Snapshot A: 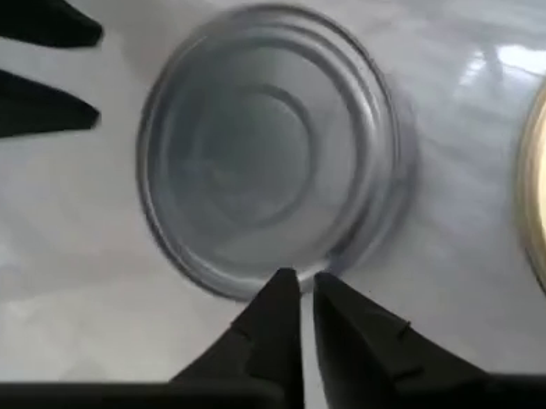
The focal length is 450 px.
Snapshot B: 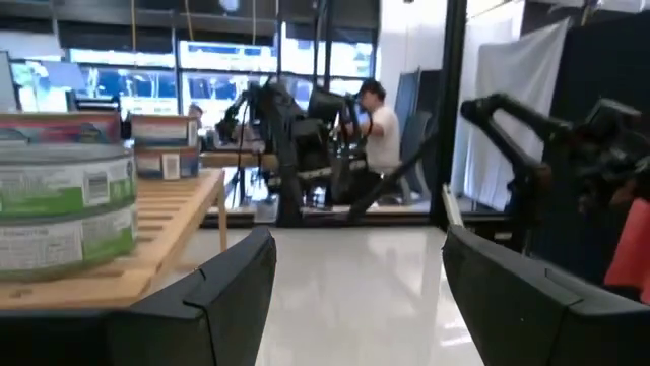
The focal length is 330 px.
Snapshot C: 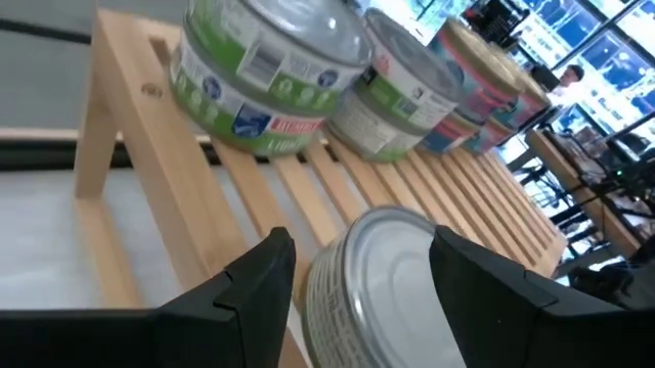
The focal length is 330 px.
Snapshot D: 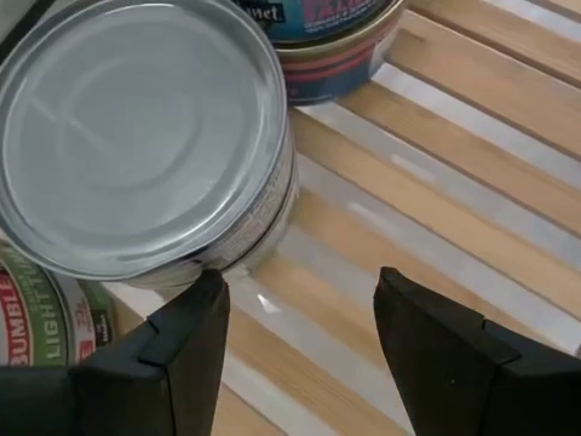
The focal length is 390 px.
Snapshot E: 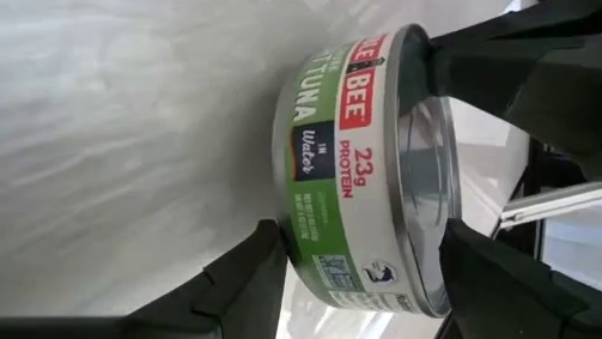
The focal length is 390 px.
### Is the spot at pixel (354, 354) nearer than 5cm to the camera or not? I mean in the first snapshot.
Nope.

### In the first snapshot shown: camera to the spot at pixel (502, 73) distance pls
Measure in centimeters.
12.8cm.

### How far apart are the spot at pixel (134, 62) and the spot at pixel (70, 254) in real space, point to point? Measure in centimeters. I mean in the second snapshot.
376.2cm.

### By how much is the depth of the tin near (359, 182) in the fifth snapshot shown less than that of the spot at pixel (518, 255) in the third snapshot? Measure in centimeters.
19.3cm.

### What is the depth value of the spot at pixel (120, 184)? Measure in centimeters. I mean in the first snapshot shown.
19.9cm.

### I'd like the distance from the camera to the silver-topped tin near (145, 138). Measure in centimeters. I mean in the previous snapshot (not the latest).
10.5cm.

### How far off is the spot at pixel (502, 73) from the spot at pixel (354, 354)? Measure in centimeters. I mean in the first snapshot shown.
9.9cm.

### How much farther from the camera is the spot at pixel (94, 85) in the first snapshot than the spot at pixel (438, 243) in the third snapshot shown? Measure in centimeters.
11.0cm.

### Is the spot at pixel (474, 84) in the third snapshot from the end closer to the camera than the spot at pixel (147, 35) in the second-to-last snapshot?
Nope.

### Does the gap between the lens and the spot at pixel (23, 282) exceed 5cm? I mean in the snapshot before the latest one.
Yep.

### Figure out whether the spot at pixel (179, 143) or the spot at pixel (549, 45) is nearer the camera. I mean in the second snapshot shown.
The spot at pixel (179, 143).

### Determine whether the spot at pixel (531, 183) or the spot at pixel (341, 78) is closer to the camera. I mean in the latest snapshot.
The spot at pixel (341, 78).

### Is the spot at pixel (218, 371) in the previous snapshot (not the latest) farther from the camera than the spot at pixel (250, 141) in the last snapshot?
Nope.

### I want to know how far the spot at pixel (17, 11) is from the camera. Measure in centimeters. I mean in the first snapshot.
17.9cm.

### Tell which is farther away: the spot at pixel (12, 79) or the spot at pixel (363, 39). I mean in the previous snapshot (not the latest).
The spot at pixel (363, 39).

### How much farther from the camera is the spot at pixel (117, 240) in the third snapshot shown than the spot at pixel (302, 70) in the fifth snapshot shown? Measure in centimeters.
15.2cm.

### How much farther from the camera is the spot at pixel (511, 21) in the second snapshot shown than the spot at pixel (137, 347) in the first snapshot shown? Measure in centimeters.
241.8cm.

